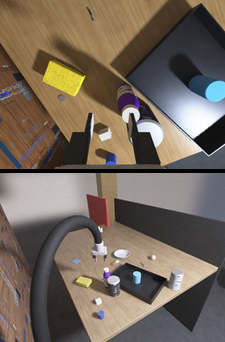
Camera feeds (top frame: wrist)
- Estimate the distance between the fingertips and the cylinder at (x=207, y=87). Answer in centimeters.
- Approx. 24 centimeters.
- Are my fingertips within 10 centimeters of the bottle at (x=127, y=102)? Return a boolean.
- True
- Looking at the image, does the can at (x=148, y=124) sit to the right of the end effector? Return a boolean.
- True
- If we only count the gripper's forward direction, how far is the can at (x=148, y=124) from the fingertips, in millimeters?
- Approx. 59 millimeters.
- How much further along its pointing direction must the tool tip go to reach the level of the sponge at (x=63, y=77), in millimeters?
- Approx. 161 millimeters.
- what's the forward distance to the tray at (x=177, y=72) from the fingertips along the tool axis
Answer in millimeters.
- Approx. 180 millimeters.
